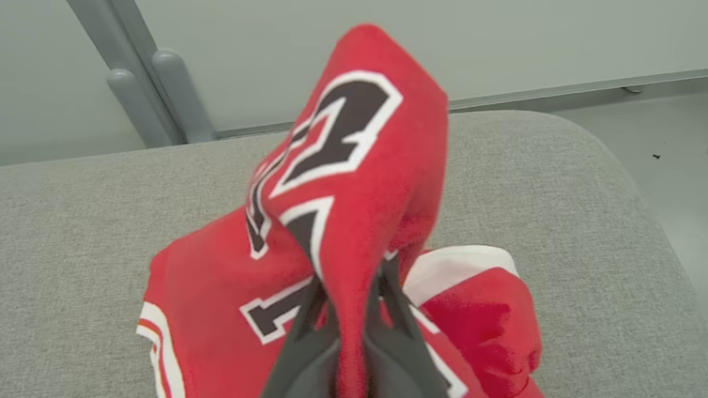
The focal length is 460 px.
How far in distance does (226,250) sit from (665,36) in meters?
0.753

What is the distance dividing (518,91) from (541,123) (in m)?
0.391

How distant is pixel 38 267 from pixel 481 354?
0.281m

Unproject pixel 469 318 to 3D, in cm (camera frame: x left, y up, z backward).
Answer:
(-5.4, -5.6, -21.6)

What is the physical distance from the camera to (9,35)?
530mm

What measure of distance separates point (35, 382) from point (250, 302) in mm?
202

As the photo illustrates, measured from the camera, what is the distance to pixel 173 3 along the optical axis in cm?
54.2

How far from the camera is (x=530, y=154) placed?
0.341 metres

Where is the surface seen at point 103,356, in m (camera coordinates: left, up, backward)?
(0.145, -0.091, -0.254)

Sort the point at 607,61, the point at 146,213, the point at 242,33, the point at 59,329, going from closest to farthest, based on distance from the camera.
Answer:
the point at 59,329
the point at 146,213
the point at 242,33
the point at 607,61

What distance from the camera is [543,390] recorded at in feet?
0.780

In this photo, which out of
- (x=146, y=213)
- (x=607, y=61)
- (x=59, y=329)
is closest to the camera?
(x=59, y=329)

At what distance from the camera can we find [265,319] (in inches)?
5.10

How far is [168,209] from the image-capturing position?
0.319 meters

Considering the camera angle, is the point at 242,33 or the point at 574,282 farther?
the point at 242,33

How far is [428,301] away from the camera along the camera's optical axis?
8.71 inches

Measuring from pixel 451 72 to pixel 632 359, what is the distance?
508mm

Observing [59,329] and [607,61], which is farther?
[607,61]

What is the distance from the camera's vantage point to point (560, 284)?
27.6 centimetres

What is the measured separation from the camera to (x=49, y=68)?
57.3cm

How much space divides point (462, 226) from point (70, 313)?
9.88 inches

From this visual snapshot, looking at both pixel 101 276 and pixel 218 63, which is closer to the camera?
pixel 101 276

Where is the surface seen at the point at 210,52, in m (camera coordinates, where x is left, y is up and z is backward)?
(0.185, 0.189, -0.600)
